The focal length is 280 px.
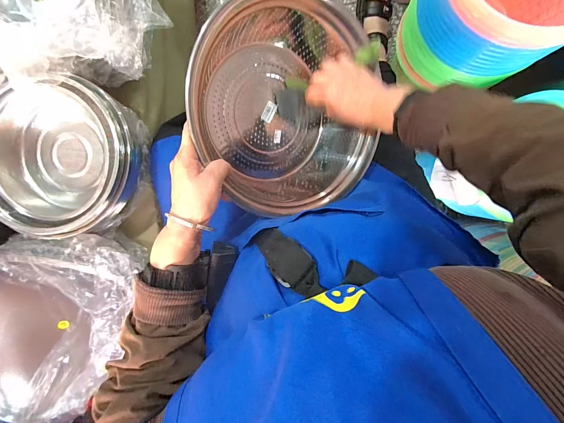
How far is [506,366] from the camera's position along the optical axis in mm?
138

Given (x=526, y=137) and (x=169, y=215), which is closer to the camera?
(x=526, y=137)

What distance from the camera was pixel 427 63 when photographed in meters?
0.706

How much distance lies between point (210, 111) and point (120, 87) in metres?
0.279

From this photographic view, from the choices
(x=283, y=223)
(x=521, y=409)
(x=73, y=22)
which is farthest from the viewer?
(x=73, y=22)

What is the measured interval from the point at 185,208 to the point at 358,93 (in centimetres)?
27.9

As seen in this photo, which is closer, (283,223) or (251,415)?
(251,415)

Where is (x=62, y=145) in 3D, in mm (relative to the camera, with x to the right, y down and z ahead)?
(-406, -122, 493)

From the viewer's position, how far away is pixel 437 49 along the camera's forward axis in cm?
65.1

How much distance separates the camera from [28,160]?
1.625ft

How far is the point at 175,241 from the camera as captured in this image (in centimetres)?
30.0

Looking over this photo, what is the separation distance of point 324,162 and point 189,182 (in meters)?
0.280

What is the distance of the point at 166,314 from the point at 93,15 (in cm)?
44.9

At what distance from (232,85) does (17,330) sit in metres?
0.594

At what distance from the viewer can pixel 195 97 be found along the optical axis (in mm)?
316

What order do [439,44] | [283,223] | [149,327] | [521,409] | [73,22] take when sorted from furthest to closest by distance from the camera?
1. [439,44]
2. [73,22]
3. [283,223]
4. [149,327]
5. [521,409]

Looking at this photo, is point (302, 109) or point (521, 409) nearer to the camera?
point (521, 409)

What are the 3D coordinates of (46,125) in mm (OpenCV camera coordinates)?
(-434, -158, 486)

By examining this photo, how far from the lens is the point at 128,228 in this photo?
565 mm

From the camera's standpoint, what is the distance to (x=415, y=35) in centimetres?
67.8

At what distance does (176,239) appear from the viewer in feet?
0.983

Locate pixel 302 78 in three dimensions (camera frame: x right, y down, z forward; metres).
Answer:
(0.033, -0.228, 0.475)

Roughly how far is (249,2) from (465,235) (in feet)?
1.194
